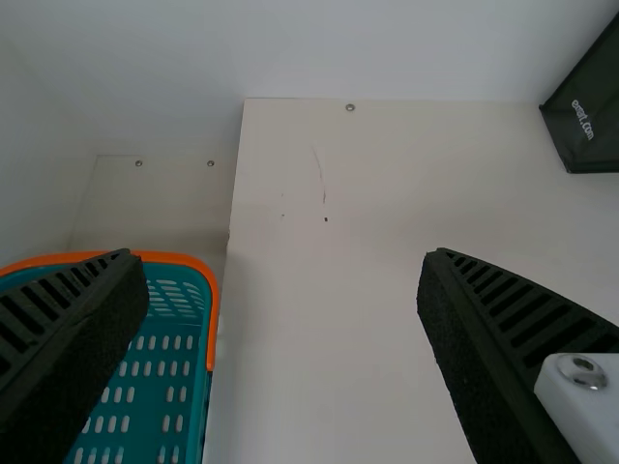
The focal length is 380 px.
Q: What's the distance to the surface at 221,223 from the camera position? Answer in a sentence.
A: The z-distance from the camera to the surface at 221,223 is 65.5 centimetres.
Q: How far into the scene is the teal basket at 215,309, counting from the camera? Answer in a sentence. (Use skip if it's out of view.)
A: From where the picture was taken, the teal basket at 215,309 is about 39.8 centimetres away.
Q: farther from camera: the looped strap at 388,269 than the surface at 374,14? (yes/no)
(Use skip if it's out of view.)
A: skip
